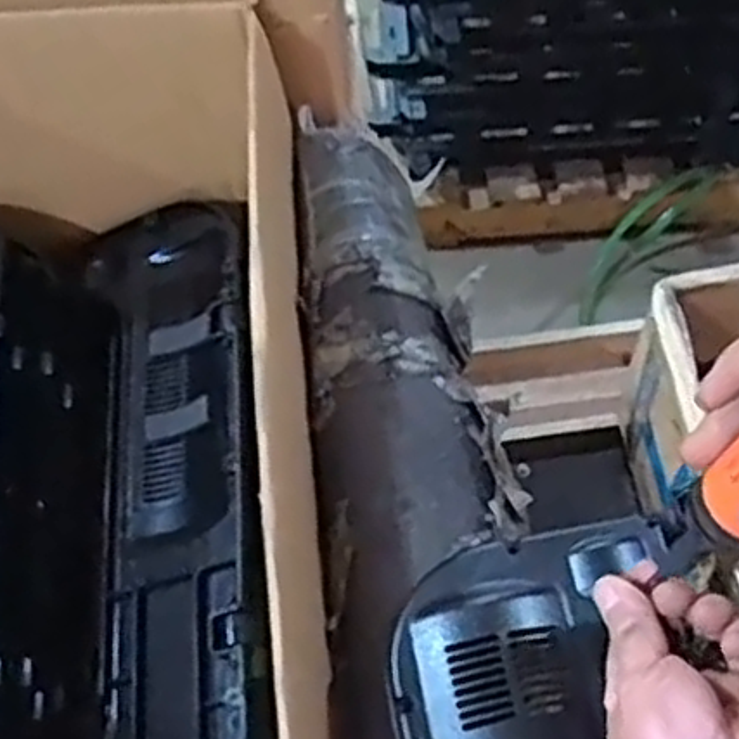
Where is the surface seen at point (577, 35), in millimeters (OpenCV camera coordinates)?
(318, -500, 1690)

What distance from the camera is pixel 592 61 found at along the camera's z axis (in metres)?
1.708

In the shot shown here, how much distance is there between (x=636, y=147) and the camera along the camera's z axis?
176.3 centimetres

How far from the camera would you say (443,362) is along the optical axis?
72.6 cm

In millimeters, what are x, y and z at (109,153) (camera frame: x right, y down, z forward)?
(-191, -158, 870)

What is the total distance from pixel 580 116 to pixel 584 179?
10.5 cm

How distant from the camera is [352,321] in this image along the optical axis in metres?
0.727

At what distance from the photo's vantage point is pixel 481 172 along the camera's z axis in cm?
177.1

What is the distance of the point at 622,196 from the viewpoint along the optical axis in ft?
5.631

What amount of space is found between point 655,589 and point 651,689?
52 millimetres

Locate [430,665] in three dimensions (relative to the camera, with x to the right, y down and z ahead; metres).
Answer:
(0.031, 0.155, 0.556)

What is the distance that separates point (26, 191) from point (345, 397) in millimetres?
355

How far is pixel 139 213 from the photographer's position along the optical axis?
3.015 feet

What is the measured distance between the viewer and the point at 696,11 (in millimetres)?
1605

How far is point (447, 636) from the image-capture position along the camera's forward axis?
1.849 feet

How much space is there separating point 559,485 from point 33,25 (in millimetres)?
502

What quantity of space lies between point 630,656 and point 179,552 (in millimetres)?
345

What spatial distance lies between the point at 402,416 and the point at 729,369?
31.4 centimetres
